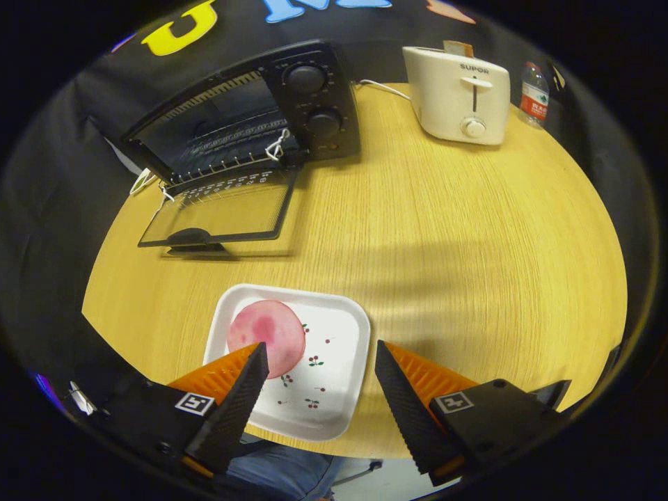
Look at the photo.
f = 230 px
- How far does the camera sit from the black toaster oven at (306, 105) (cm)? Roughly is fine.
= 19
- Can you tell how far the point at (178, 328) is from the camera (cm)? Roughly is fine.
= 23
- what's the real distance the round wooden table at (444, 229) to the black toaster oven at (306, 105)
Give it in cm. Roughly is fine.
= 20
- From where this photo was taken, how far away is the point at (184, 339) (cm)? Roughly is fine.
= 22
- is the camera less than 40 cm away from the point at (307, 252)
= yep
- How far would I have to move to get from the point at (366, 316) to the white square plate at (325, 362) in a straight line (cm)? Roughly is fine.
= 6
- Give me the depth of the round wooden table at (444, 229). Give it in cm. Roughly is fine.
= 21
